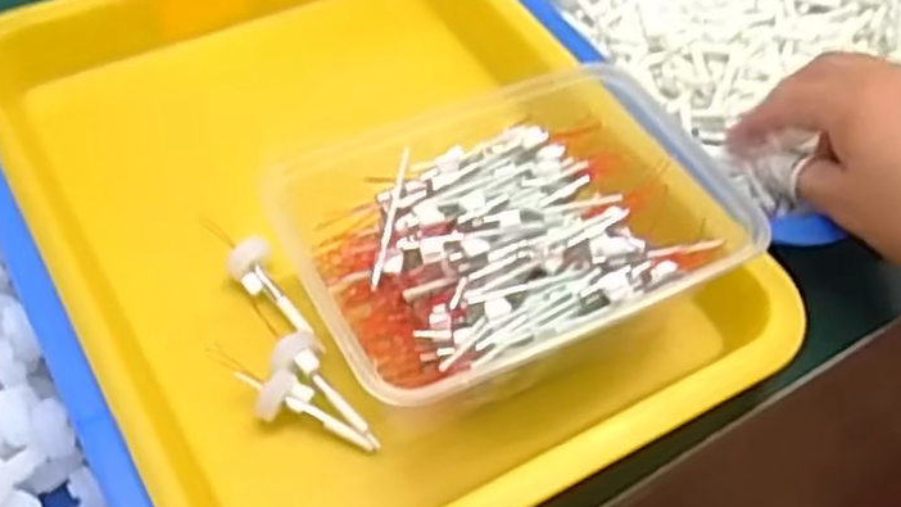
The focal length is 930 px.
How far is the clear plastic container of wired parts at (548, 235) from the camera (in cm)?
37.6
